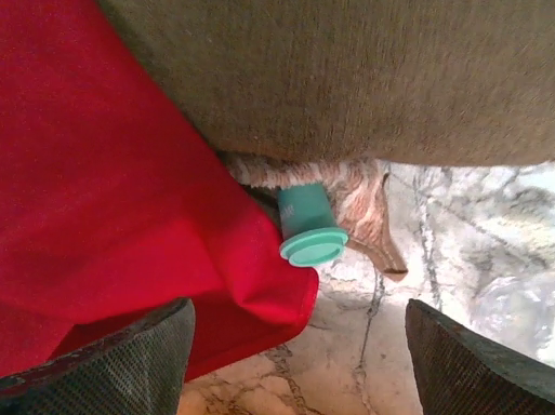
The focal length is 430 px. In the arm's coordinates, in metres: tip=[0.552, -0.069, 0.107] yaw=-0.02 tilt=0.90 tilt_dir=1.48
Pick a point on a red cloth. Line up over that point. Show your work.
Red cloth: at (100, 212)
Spot straight below the gripper: (278, 292)
Gap right in the picture ~ -0.068 m
Gap up in the picture ~ 0.034 m
Picture right, in the arm's axes = (cos(yaw), sin(yaw)) = (cos(-0.02), sin(-0.02)) = (1.000, -0.020)
Picture up, in the arm's axes = (-sin(yaw), cos(yaw)) = (0.020, 1.000)
Move = gap right * picture right + gap up * picture up = -0.068 * (1.000, -0.020) + 0.034 * (0.020, 1.000) = (-0.067, 0.035) m
Target = tip + move = (0.552, -0.069) + (-0.067, 0.035) = (0.485, -0.034) m
Length of the move = sqrt((-0.067)**2 + 0.035**2) = 0.076 m
Lined up before the move (within 0.02 m)? 0.076 >= 0.02, so no
